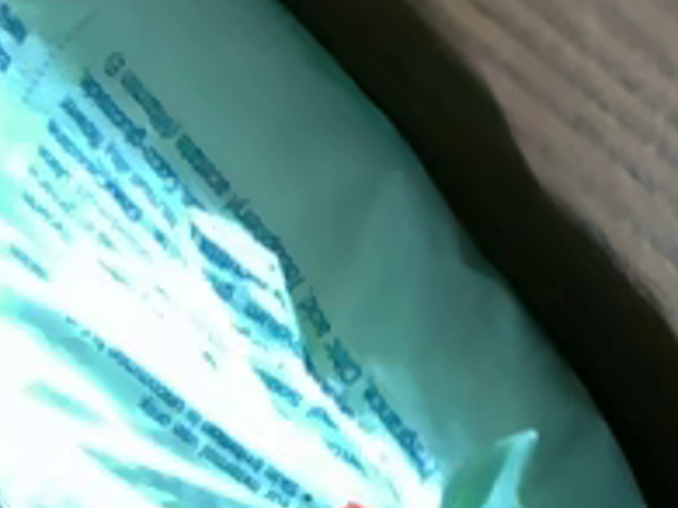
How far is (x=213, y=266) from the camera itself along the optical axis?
86 millimetres

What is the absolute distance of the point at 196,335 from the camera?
9.2 cm

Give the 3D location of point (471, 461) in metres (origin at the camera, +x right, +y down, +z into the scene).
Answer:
(0.009, 0.014, 0.079)

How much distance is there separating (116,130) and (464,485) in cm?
3.6

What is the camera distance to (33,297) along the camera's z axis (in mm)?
104

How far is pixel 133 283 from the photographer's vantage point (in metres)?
0.094

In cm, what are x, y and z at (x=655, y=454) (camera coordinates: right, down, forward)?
(2.4, 1.5, 8.2)

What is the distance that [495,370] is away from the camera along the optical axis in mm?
81

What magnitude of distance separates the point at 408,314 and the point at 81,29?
3.2 cm

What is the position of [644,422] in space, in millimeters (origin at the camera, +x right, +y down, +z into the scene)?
(22, 12, 81)

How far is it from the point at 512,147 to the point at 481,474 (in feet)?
0.075

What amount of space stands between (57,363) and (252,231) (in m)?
0.032

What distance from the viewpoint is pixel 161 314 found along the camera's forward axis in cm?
9.4

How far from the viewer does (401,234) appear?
83 millimetres

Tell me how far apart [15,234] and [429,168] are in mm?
36

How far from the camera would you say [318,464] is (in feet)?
0.291

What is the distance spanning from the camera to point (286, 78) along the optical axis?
86 millimetres

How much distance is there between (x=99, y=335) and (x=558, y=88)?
0.162 ft
